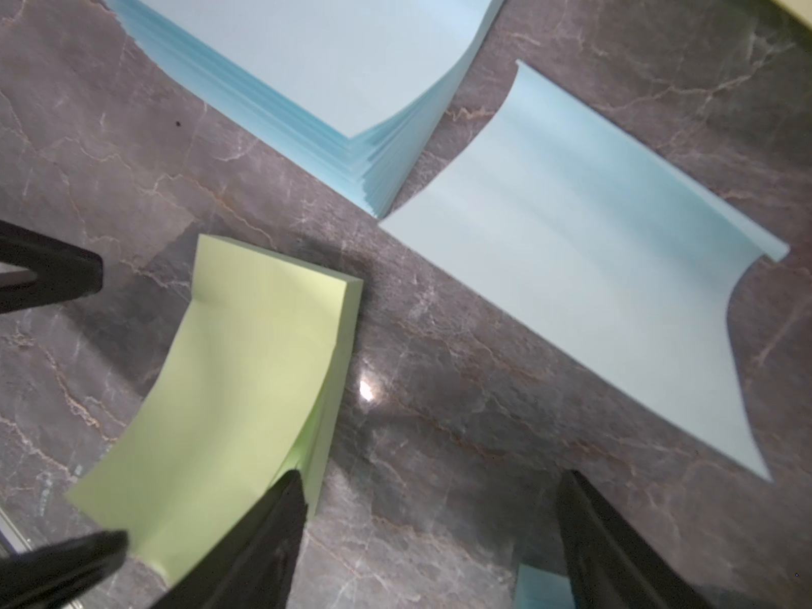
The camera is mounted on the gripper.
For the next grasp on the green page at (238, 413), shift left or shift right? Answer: left
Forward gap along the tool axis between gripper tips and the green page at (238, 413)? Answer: about 10 millimeters
